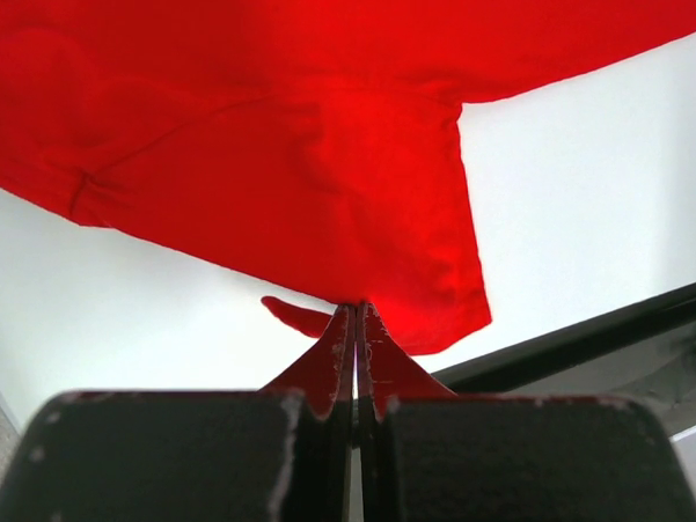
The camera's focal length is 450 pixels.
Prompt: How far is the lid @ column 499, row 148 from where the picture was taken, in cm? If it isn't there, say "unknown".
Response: unknown

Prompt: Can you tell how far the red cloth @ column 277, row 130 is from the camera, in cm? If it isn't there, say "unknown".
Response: Roughly 22.1 cm.

